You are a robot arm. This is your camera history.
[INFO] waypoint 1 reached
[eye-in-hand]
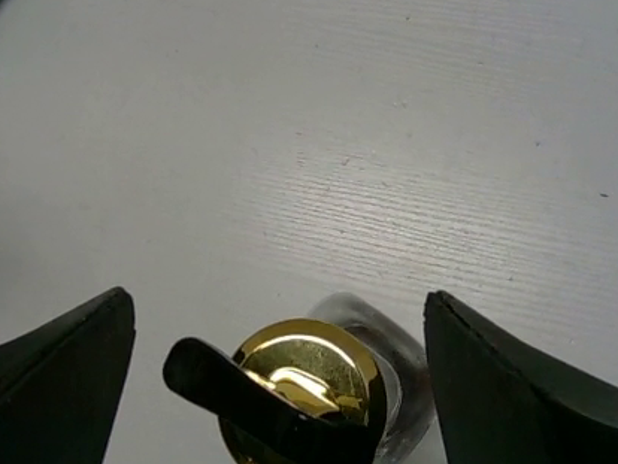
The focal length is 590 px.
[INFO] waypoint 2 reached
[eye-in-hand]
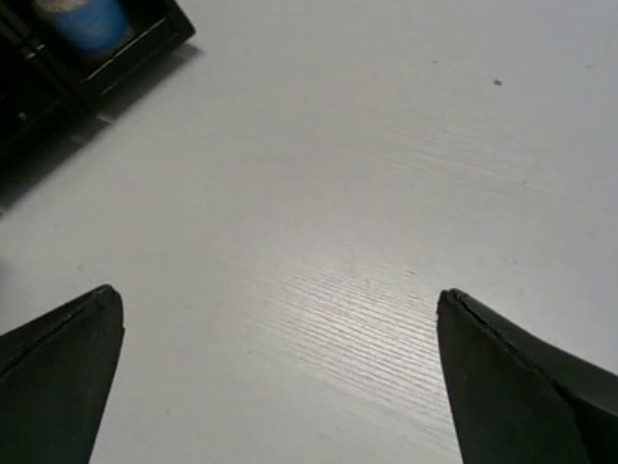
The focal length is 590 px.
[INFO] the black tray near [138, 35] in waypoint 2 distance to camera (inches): 20
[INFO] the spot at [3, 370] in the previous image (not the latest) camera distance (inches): 4
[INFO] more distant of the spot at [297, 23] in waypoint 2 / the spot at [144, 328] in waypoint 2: spot at [297, 23] in waypoint 2
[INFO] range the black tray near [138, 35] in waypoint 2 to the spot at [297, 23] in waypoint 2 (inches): 6
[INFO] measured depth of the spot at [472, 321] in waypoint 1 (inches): 5
